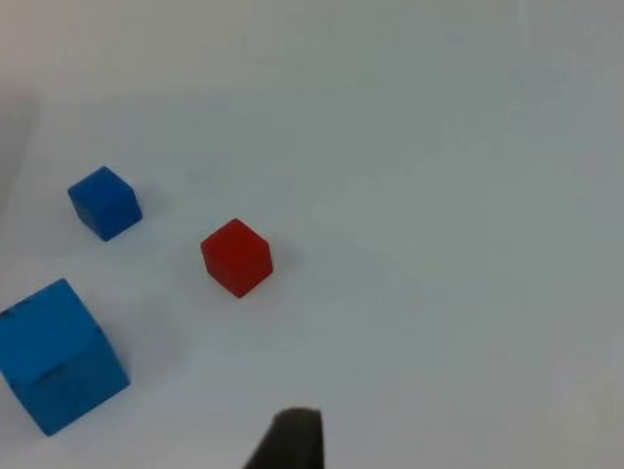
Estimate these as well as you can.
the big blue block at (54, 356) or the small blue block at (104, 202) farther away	small blue block
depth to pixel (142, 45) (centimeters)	65.9
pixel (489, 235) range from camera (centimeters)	49.6
